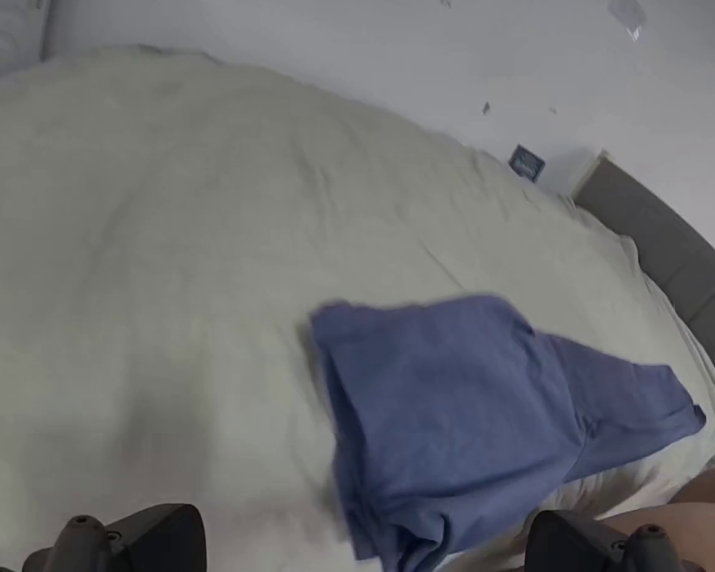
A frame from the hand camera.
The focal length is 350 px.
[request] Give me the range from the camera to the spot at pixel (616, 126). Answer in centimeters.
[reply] About 125.8 centimeters from the camera.
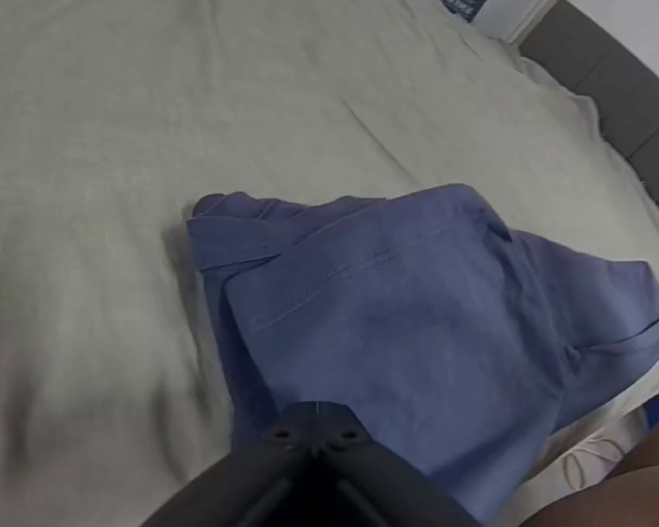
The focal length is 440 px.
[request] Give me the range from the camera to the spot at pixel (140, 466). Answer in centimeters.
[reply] About 12.4 centimeters from the camera.
